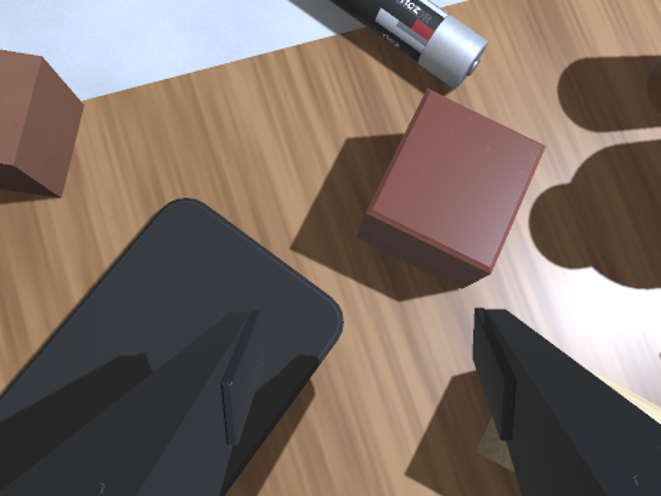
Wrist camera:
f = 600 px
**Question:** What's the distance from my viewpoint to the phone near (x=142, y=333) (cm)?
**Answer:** It's 20.5 centimeters away.

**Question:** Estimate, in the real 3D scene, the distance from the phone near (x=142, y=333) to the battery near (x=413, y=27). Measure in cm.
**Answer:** About 14.3 centimeters, straight-line.

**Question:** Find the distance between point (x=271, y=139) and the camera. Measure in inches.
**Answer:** Around 9.0 inches.

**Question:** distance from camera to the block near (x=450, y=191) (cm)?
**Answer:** Looks like 18.5 centimeters.

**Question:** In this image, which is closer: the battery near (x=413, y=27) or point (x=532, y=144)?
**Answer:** Point (x=532, y=144), I think.

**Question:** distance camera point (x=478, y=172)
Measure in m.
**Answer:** Estimated at 0.186 meters.

